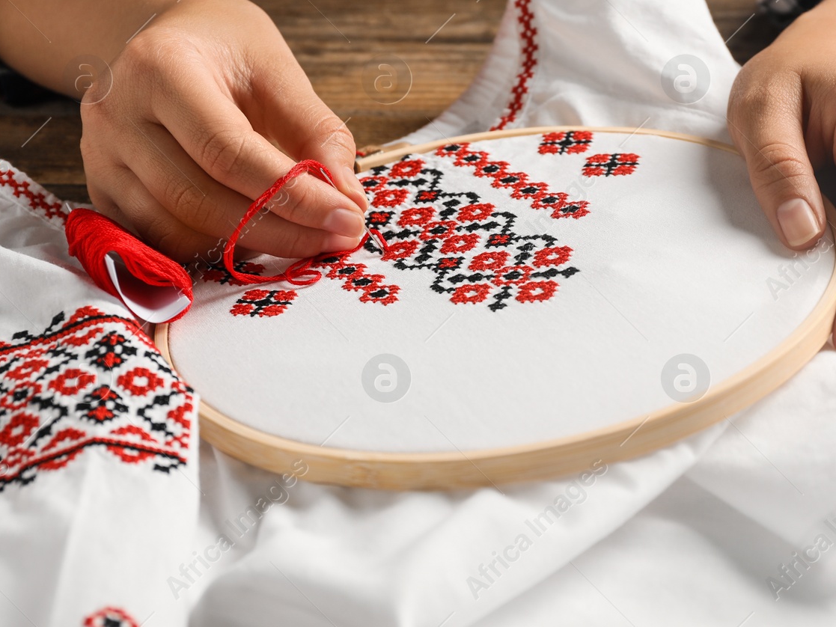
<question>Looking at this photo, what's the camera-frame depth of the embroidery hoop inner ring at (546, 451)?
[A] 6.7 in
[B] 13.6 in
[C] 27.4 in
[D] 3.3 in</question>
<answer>B</answer>
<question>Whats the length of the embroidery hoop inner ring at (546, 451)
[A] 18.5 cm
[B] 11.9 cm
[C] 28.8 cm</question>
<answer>A</answer>
